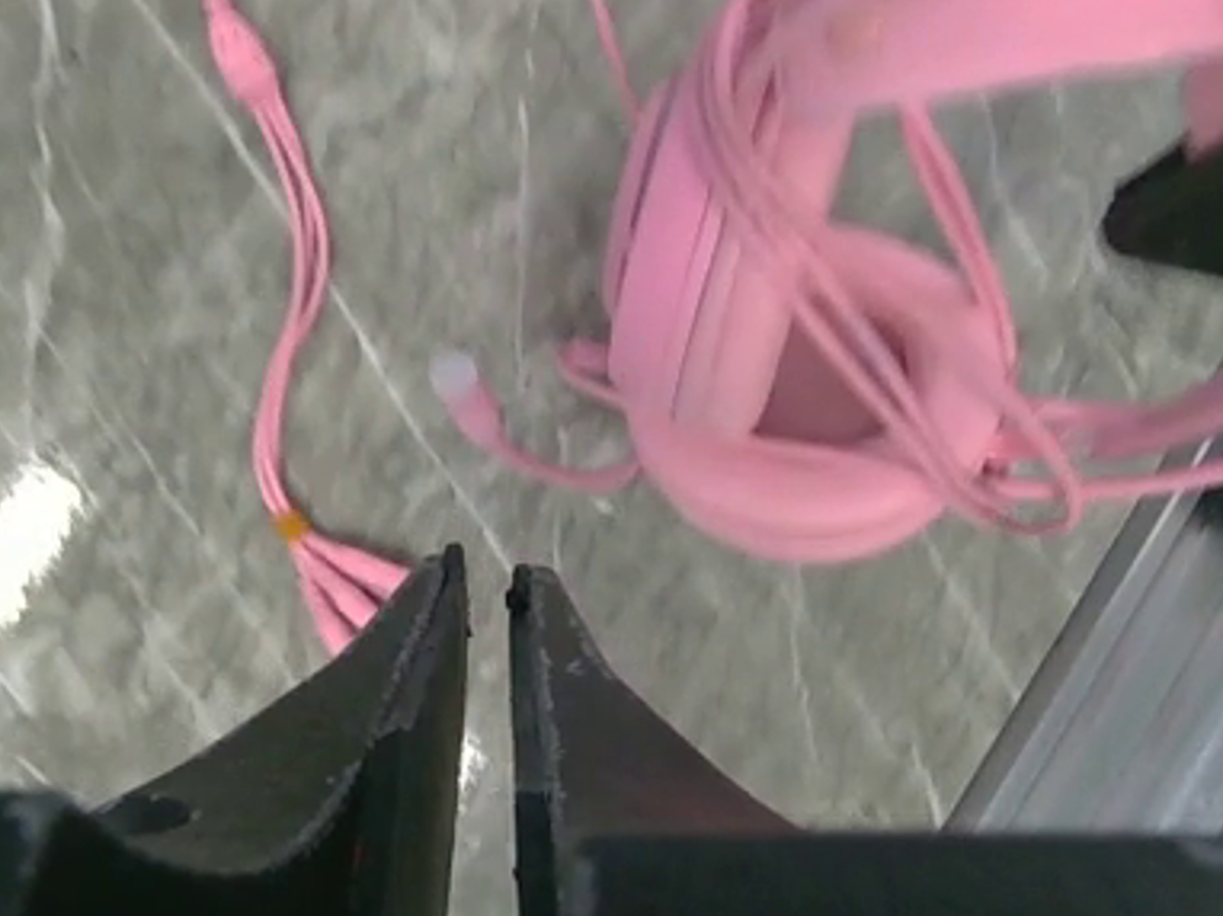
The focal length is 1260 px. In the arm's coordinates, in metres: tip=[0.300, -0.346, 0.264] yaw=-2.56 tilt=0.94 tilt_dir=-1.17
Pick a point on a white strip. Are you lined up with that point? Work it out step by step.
White strip: pixel (20, 536)
Where the gripper would land, going straight down: (339, 524)
Error right in the picture: about -0.095 m
Error up in the picture: about -0.004 m
Picture right, in the arm's axes = (cos(yaw), sin(yaw)) = (cos(-2.56), sin(-2.56)) = (-0.836, -0.549)
Picture up, in the arm's axes = (-sin(yaw), cos(yaw)) = (0.549, -0.836)
Move = error right * picture right + error up * picture up = -0.095 * (-0.836, -0.549) + (-0.004) * (0.549, -0.836) = (0.077, 0.055) m
Target = tip + move = (0.300, -0.346) + (0.077, 0.055) = (0.377, -0.291) m
Distance to move = sqrt(0.077^2 + 0.055^2) = 0.095 m
Lined up (within 0.02 m)? 0.095 >= 0.02, so no
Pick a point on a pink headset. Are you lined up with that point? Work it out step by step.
Pink headset: pixel (805, 369)
Where the gripper would land, going straight down: (339, 524)
Error right in the picture: about 0.100 m
Error up in the picture: about 0.041 m
Picture right, in the arm's axes = (cos(yaw), sin(yaw)) = (cos(-2.56), sin(-2.56)) = (-0.836, -0.549)
Picture up, in the arm's axes = (-sin(yaw), cos(yaw)) = (0.549, -0.836)
Move = error right * picture right + error up * picture up = 0.100 * (-0.836, -0.549) + 0.041 * (0.549, -0.836) = (-0.061, -0.089) m
Target = tip + move = (0.300, -0.346) + (-0.061, -0.089) = (0.239, -0.435) m
Distance to move = sqrt((-0.061)^2 + (-0.089)^2) = 0.108 m
Lined up (within 0.02 m)? 0.108 >= 0.02, so no
